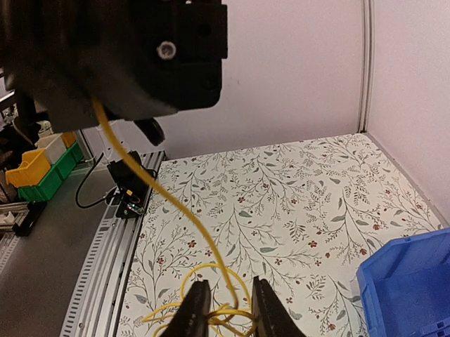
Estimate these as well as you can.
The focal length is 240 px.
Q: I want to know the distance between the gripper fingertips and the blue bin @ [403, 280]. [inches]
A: About 16.4 inches.
